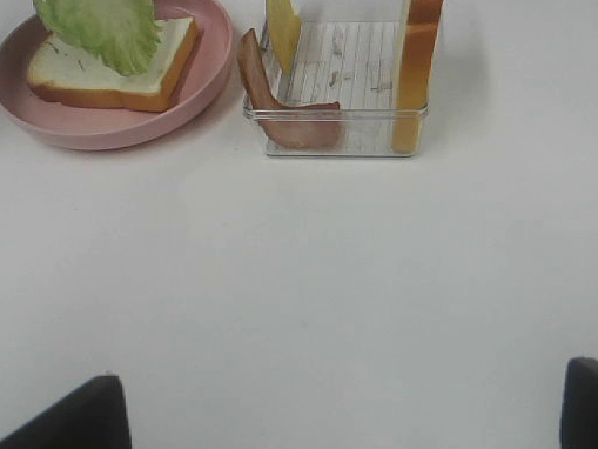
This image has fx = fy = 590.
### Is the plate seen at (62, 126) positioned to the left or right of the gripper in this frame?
left

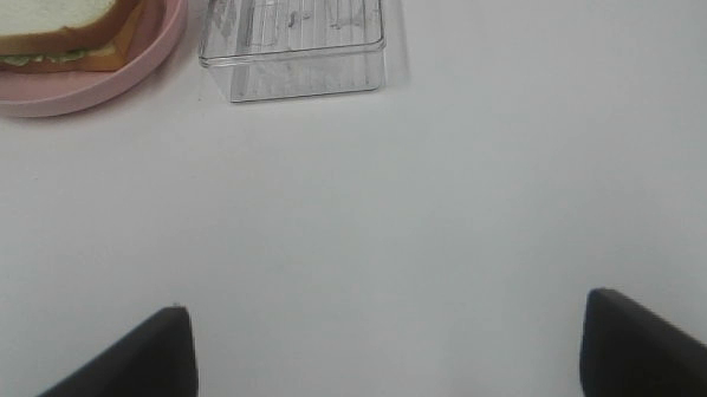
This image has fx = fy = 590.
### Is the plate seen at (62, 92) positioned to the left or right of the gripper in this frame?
left

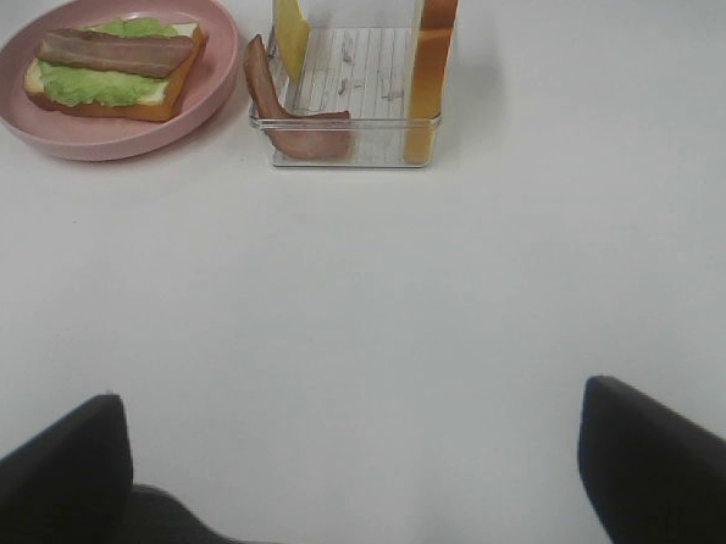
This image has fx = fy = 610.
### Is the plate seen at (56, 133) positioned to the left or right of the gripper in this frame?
left

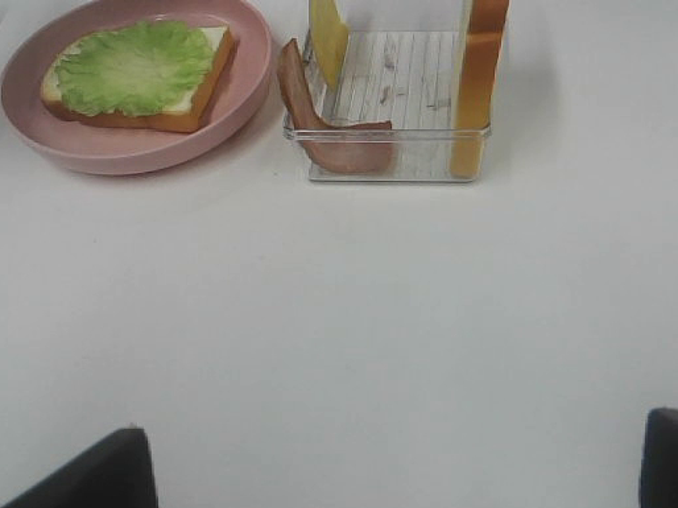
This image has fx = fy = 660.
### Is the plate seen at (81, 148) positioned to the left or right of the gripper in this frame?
left

